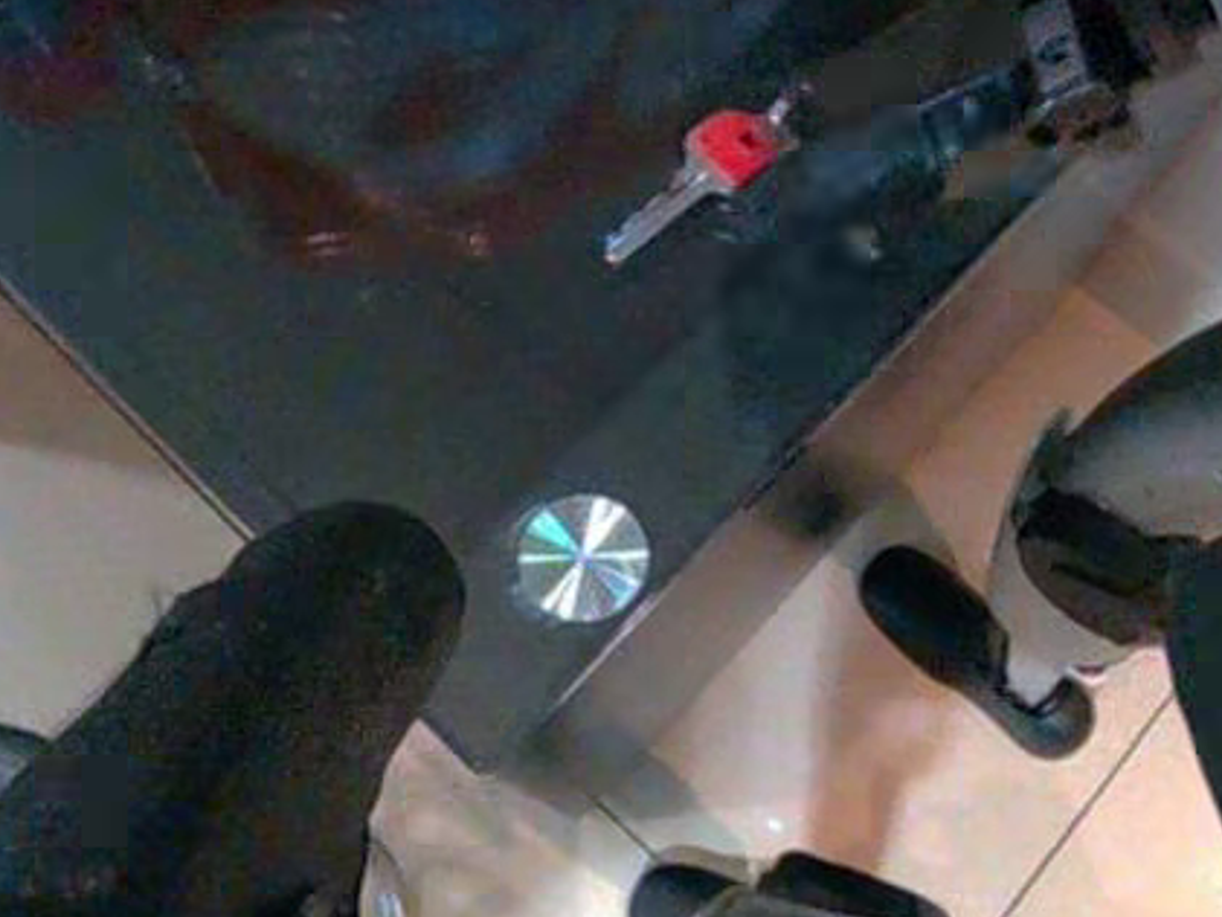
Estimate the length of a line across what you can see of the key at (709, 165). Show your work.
Physical size ≈ 5.5 cm
Edges: (605, 251), (774, 113)
Size in pixels = √((774 − 605)² + (251 − 113)²) = 218 px
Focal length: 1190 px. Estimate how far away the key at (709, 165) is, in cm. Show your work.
Distance = focal length × physical size / size in pixels = 1190 × 5.5 / 218 = 30.0 cm
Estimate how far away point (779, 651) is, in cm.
77.4
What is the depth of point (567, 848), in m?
0.735
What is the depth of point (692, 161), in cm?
28.7
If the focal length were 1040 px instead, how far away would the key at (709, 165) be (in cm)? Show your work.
Distance = focal length × physical size / size in pixels = 1040 × 5.5 / 218 = 26.2 cm
